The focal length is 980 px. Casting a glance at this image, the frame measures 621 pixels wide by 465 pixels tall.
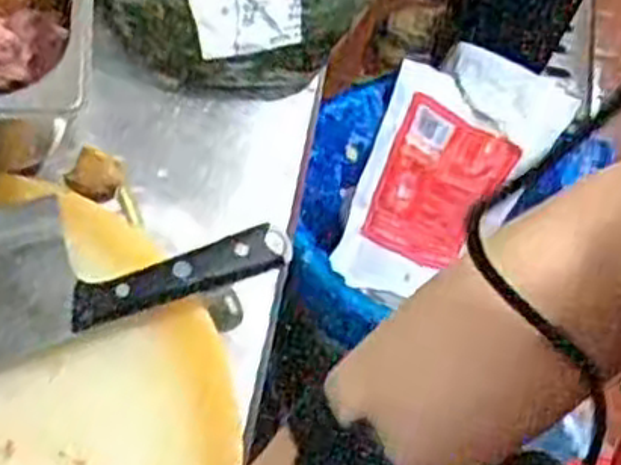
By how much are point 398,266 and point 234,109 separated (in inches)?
22.33

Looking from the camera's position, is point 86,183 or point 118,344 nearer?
point 118,344

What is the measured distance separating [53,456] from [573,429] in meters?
0.293

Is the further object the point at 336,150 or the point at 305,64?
the point at 336,150

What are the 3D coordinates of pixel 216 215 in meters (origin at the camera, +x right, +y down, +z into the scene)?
(-0.066, -0.012, 0.690)

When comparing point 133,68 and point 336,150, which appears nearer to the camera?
point 133,68

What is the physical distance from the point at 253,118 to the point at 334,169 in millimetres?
520

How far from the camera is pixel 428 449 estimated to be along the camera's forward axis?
37.9cm

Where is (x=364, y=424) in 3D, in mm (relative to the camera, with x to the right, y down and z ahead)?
(21, 74, 379)

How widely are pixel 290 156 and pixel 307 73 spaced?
2.37 inches

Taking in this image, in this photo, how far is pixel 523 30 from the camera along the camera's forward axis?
6.024 feet

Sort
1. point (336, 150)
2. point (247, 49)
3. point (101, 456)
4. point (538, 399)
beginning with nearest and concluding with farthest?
point (538, 399) → point (101, 456) → point (247, 49) → point (336, 150)

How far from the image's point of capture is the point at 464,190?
4.106 feet

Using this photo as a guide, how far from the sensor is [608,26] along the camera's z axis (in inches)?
74.76

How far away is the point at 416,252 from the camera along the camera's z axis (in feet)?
4.064

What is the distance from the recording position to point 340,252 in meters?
1.210

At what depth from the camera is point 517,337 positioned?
36.6 cm

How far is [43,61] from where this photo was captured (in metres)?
0.667

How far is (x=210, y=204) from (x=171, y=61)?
0.104 metres

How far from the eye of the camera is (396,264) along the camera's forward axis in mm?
1226

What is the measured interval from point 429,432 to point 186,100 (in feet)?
1.245

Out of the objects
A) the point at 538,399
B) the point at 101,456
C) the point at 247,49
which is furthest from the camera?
the point at 247,49

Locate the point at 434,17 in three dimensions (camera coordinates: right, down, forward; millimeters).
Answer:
(219, -383, 1762)
